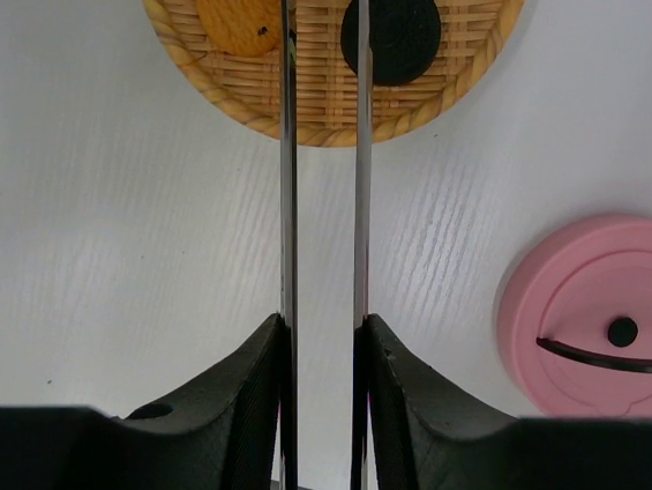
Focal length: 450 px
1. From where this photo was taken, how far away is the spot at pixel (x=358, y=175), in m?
0.237 m
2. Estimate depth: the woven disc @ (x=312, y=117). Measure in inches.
8.6 in
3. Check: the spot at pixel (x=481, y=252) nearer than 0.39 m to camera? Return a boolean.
True
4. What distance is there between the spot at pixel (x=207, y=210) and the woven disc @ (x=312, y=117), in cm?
7.6 cm
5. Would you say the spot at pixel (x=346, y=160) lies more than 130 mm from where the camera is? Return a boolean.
True
